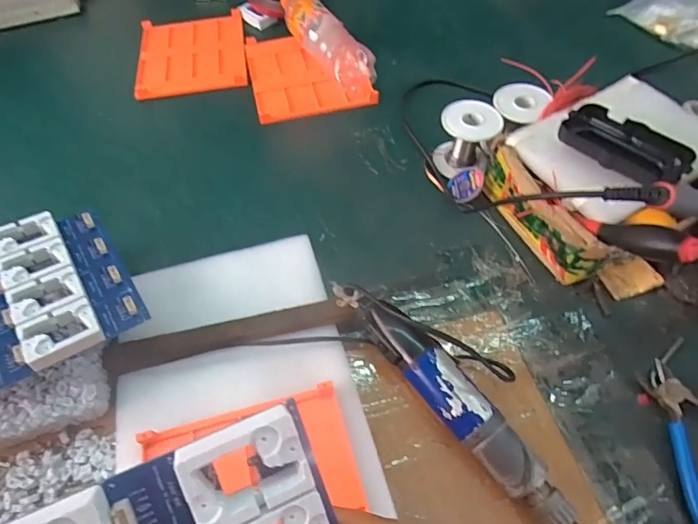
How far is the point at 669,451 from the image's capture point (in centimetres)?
37.7

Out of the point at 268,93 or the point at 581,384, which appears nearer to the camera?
the point at 581,384

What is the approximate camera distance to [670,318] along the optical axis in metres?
0.448

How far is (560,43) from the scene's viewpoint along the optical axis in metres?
0.688

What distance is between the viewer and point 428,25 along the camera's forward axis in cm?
70.8

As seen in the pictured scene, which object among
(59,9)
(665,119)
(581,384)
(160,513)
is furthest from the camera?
(59,9)

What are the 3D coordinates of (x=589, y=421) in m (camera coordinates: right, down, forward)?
(0.202, 0.135, 0.396)

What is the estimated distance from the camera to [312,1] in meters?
0.640

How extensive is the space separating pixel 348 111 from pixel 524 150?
24.9cm

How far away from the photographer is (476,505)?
1.169 feet

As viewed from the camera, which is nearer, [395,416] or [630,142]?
[395,416]

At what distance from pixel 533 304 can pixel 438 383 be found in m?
0.149

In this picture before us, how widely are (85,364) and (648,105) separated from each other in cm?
61.4

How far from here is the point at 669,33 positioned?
69.1 cm

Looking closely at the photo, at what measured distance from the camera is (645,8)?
0.712m

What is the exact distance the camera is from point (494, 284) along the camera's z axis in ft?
1.534

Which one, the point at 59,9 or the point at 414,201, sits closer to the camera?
the point at 414,201

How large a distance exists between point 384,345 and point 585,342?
195 millimetres

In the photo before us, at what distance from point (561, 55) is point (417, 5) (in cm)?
24.0

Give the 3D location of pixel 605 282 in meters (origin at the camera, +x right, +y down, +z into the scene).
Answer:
(0.254, 0.021, 0.470)

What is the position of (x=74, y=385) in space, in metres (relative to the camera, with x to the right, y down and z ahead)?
(-0.237, 0.106, 0.364)

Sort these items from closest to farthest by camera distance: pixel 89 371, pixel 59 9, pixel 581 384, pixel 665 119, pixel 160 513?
pixel 160 513, pixel 89 371, pixel 581 384, pixel 665 119, pixel 59 9

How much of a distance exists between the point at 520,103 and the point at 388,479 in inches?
16.69
